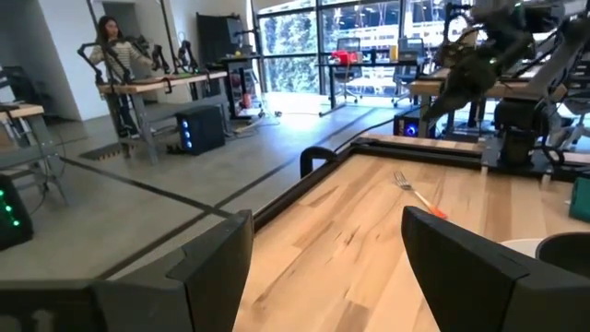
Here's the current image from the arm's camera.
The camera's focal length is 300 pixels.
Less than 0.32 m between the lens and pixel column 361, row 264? No.
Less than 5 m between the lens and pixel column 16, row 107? Yes.
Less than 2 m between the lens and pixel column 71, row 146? No.
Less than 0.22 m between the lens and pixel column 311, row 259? No.
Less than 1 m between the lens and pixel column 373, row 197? Yes.
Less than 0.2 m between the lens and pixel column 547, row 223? No.
